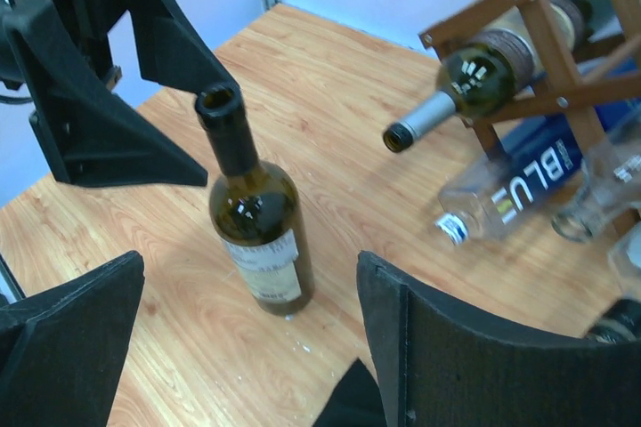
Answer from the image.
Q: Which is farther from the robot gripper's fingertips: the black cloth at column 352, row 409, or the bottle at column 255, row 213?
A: The black cloth.
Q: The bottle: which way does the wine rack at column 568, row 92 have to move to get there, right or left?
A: Left.
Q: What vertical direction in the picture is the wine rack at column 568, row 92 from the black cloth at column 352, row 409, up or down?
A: Up.
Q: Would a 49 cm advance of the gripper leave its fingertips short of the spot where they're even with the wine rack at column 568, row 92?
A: No.
